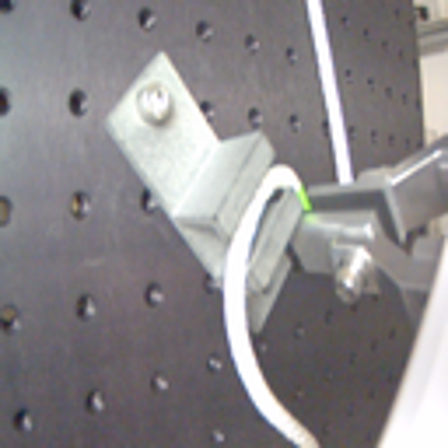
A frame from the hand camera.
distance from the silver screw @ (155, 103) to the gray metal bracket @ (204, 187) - 3 cm
